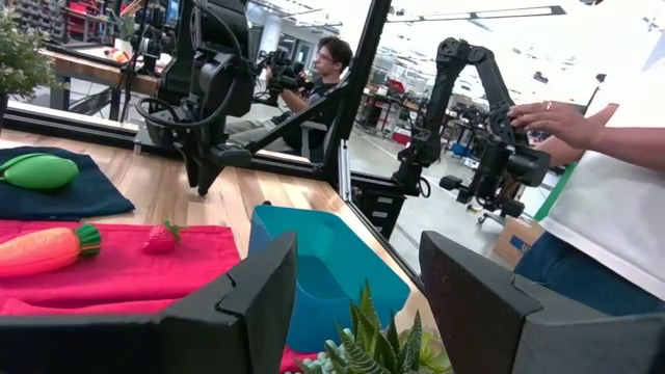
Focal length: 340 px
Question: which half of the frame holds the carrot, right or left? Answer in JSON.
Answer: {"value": "left"}

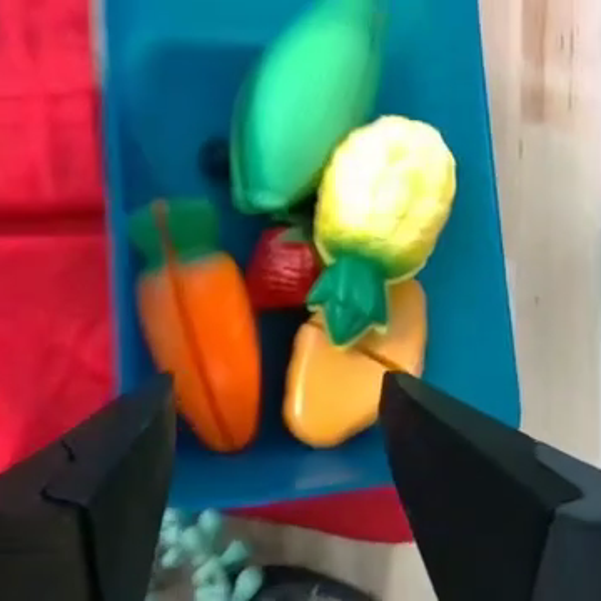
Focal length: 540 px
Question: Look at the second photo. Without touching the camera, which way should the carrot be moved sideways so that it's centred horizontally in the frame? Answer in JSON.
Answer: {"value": "right"}

